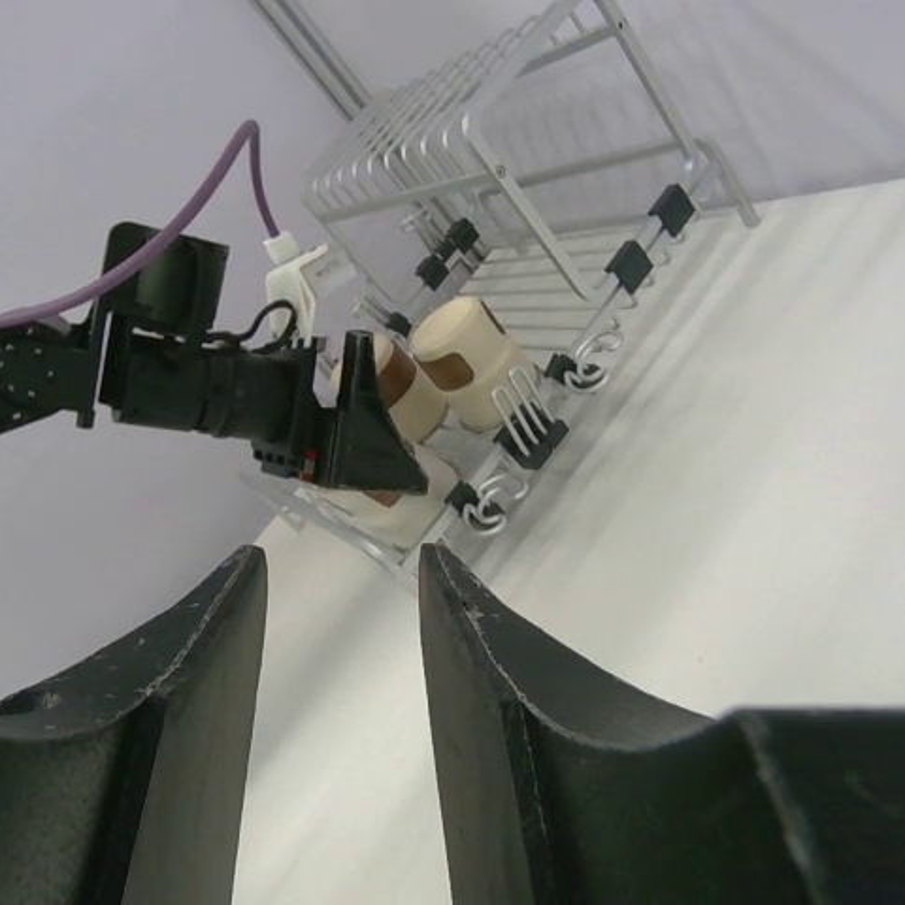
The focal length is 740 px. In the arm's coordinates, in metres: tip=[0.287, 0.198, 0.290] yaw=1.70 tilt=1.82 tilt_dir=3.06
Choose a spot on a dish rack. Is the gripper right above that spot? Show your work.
Dish rack: at (466, 131)
Spot straight below the gripper: below the image
Gap right in the image ≈ 0.077 m
Gap up in the image ≈ 0.395 m
Image right, in the arm's axes = (cos(yaw), sin(yaw)) = (cos(1.70), sin(1.70)) = (-0.129, 0.992)
Image up, in the arm's axes = (-sin(yaw), cos(yaw)) = (-0.992, -0.129)
Move = gap right × image right + gap up × image up = 0.077 × (-0.129, 0.992) + 0.395 × (-0.992, -0.129) = (-0.402, 0.025) m
Goal = tip + move = (0.287, 0.198) + (-0.402, 0.025) = (-0.115, 0.223) m
Distance to move = √((-0.402)² + 0.025²) = 0.403 m
Lined up (within 0.02 m)? 0.403 ≥ 0.02, so no
